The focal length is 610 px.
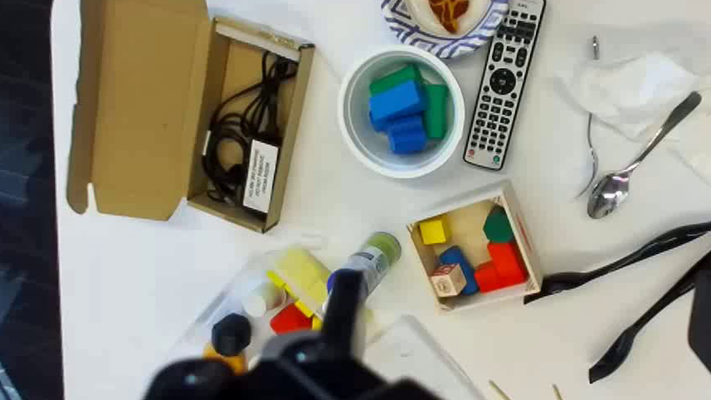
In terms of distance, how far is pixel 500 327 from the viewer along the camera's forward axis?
832mm

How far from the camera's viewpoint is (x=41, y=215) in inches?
84.80

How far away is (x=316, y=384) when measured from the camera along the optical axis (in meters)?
0.11

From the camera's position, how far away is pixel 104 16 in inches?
31.14

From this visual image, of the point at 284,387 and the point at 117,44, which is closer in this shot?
the point at 284,387

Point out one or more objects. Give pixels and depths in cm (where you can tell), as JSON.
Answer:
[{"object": "table", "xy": [126, 299], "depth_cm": 105.1}, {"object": "coiled black cable", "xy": [262, 107]}, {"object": "cardboard box", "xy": [234, 73], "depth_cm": 86.2}]

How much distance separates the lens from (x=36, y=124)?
204.4 centimetres

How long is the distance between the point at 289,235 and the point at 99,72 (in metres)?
0.33

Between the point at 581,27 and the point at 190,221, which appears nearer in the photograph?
the point at 581,27

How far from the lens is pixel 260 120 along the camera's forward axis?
860 millimetres

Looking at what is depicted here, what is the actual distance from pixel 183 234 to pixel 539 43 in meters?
0.60

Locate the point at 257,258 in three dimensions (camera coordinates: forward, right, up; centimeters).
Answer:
(93.9, -14.7, -9.0)

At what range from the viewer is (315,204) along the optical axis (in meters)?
0.88

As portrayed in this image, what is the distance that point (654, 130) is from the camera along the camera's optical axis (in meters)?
0.69

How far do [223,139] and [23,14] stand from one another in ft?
4.58

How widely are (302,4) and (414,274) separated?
39.1cm

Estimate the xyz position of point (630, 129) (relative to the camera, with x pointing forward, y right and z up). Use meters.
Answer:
(0.701, 0.326, 0.084)

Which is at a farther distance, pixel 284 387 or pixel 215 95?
pixel 215 95
